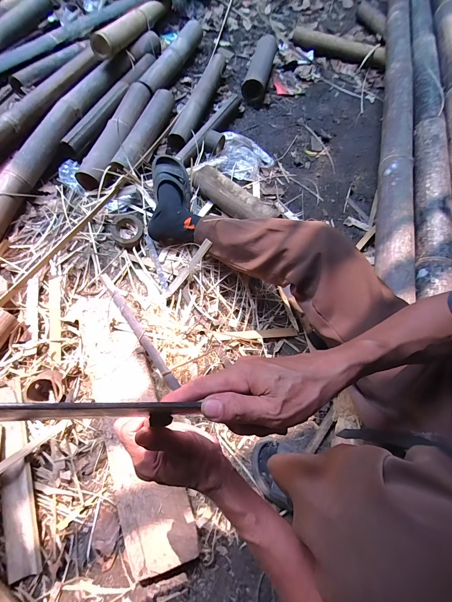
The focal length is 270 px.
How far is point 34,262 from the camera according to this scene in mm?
730

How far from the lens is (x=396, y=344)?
0.934ft

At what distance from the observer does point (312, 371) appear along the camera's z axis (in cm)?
24.6

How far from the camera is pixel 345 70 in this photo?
123.0 centimetres

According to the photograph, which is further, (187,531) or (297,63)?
(297,63)

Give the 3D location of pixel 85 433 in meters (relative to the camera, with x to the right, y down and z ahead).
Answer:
(-0.296, 0.280, 0.572)

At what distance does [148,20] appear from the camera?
1.066m

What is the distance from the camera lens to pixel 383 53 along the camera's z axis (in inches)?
47.95

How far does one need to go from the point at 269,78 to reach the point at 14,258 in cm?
116.5

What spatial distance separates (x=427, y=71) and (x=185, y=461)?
4.718 ft

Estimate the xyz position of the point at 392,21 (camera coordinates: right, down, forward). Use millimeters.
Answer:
(735, -1239, 1220)

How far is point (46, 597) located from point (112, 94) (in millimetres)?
1286

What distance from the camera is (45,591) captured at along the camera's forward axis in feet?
1.588

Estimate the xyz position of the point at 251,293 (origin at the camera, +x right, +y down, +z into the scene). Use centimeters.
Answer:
(6.9, -2.1, 73.8)

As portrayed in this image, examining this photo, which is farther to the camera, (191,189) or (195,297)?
(191,189)

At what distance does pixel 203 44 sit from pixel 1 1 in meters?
0.722

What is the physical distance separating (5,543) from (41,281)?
54.4 centimetres

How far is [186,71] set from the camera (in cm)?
108.0

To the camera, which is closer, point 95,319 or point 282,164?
point 95,319

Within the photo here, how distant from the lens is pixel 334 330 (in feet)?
1.647

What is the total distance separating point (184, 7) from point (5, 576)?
6.691 feet

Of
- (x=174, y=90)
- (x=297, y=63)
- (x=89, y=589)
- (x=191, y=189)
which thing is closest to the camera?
(x=89, y=589)

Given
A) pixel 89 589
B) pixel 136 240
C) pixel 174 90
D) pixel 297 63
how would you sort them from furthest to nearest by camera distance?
pixel 297 63
pixel 174 90
pixel 136 240
pixel 89 589
